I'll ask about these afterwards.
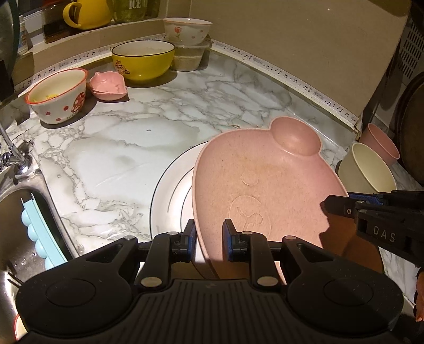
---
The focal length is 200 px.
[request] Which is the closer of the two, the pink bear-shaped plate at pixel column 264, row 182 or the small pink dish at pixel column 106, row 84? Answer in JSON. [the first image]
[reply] {"value": "pink bear-shaped plate"}
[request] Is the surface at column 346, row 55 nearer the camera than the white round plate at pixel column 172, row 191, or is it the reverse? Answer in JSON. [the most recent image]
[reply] {"value": "white round plate at pixel column 172, row 191"}
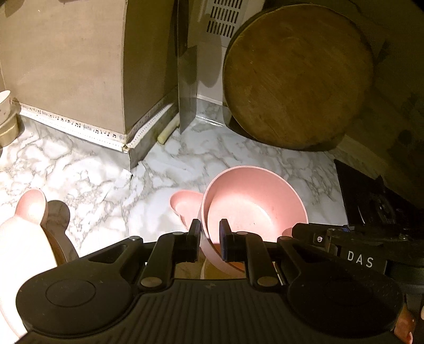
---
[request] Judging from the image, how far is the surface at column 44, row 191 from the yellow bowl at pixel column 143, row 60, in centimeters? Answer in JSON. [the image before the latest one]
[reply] {"value_cm": 26.9}
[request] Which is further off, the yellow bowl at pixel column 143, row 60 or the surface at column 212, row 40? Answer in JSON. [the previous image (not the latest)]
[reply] {"value": "surface at column 212, row 40"}
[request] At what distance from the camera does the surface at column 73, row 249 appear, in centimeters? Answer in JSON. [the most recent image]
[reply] {"value_cm": 23.8}
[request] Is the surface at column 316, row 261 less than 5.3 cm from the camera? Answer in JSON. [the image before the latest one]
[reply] {"value": false}
